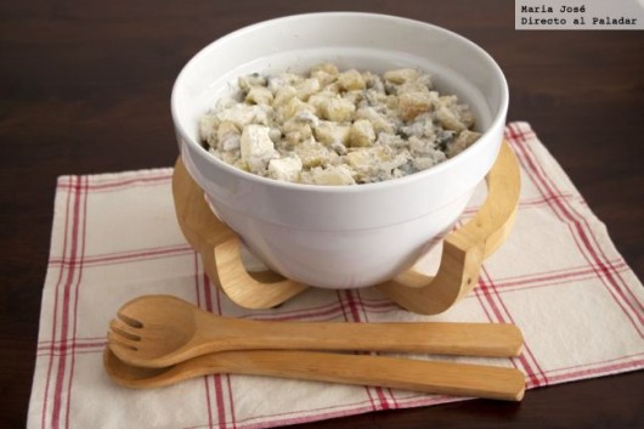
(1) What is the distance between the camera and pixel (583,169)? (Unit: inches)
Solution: 37.9 inches
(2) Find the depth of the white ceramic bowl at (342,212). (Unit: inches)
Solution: 28.2 inches
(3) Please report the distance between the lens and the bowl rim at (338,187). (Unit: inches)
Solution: 27.8 inches
